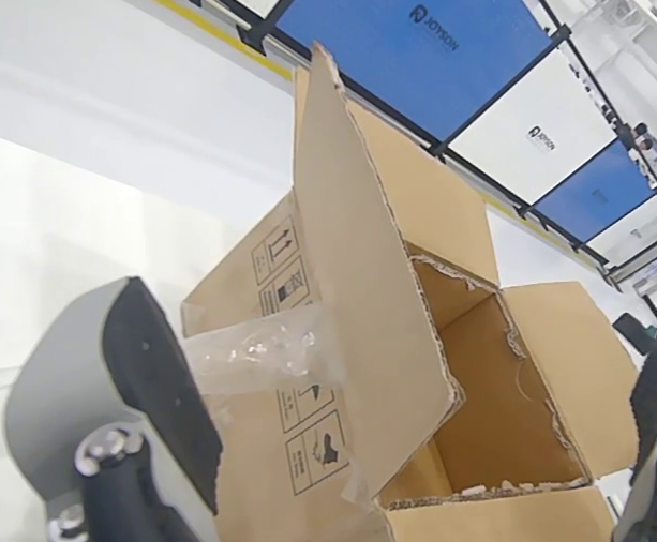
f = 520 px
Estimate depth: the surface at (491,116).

314 cm

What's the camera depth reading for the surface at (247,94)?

216 cm

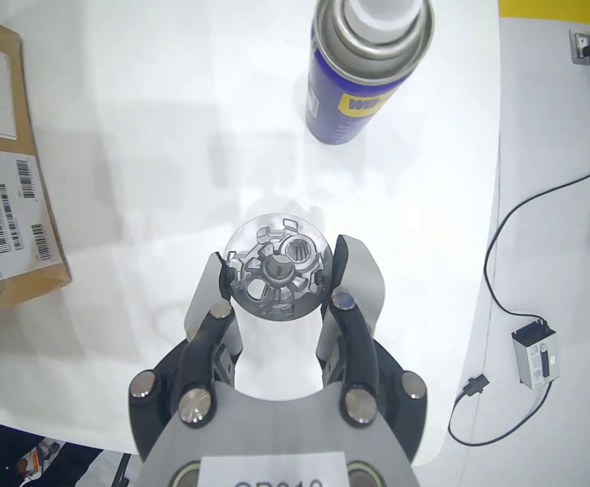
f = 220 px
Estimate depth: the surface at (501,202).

71 cm

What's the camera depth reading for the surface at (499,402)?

83 cm

